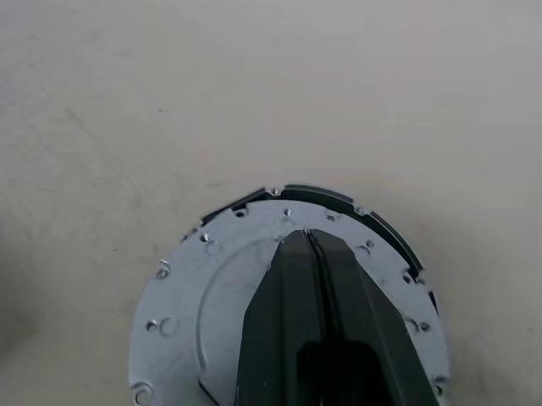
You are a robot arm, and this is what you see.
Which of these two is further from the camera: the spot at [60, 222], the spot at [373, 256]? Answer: The spot at [60, 222] is more distant.
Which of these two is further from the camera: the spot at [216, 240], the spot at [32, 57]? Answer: The spot at [32, 57] is more distant.
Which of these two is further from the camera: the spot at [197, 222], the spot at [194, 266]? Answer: The spot at [197, 222] is more distant.
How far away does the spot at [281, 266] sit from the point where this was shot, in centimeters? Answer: Looks like 7.5 cm.
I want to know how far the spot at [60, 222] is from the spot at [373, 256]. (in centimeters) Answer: approx 13.3 cm
